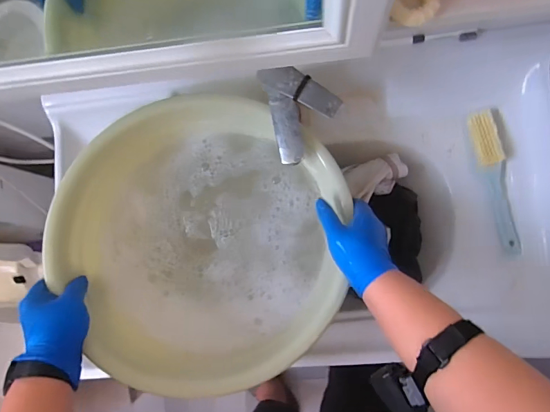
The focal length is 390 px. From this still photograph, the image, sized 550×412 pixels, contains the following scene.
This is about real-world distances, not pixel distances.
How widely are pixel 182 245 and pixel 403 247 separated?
0.359 metres

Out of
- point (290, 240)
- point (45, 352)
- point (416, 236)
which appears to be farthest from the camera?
point (416, 236)

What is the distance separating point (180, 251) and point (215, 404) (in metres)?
1.128

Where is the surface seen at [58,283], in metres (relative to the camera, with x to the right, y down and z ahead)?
(-0.296, 0.106, 0.535)

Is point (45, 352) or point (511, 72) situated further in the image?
point (511, 72)

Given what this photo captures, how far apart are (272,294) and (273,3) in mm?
485

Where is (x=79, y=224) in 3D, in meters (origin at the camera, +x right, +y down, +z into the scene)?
(-0.289, 0.027, 0.580)

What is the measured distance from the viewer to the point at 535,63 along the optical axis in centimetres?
62.3

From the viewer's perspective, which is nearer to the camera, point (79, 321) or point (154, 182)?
point (79, 321)

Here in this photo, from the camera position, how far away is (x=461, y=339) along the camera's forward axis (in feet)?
1.283

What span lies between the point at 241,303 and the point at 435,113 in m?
0.458

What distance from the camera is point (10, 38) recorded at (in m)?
1.314

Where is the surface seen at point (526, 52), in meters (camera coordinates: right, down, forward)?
(0.392, -0.239, 0.617)

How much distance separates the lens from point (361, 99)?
27.69 inches

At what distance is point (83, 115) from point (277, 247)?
1.445 feet

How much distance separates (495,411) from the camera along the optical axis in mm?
368

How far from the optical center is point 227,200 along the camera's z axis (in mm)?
636

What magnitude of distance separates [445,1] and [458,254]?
17.60 inches

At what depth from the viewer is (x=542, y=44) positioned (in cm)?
60.9

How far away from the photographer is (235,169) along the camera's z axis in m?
0.644

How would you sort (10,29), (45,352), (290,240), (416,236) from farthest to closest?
(10,29)
(416,236)
(290,240)
(45,352)

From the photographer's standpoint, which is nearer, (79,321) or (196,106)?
(79,321)

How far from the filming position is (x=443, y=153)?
0.687m
